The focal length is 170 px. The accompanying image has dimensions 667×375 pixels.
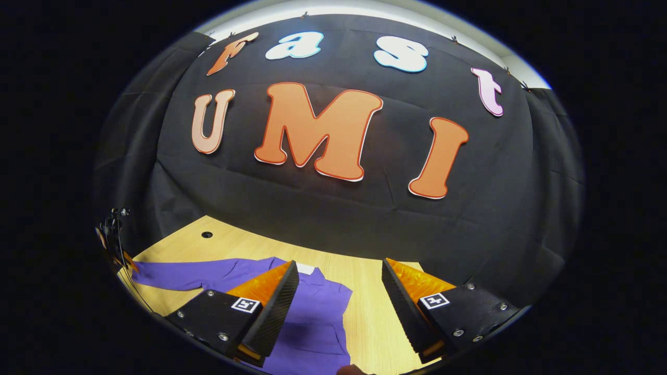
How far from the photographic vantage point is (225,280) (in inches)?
13.77

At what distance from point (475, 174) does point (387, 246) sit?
0.478 meters

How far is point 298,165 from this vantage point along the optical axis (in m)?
0.505

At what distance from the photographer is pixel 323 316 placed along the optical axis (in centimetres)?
32.1

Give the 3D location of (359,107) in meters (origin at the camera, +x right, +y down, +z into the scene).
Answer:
(0.069, -0.273, 0.413)

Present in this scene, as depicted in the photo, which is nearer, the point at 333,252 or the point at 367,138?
the point at 367,138

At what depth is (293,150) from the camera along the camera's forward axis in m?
0.485

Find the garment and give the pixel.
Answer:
(312, 323)

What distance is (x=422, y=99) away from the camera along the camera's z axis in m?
0.382

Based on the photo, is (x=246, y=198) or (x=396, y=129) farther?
(x=246, y=198)

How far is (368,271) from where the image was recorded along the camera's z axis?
59.8 cm

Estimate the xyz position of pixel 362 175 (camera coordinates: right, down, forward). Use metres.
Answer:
(0.083, -0.058, 0.495)

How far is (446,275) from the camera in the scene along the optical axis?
641 mm

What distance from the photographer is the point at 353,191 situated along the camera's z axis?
1.729 ft

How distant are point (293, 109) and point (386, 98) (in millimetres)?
278

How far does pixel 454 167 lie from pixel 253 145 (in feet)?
2.252

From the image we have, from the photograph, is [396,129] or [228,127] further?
[228,127]

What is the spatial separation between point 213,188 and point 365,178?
628mm
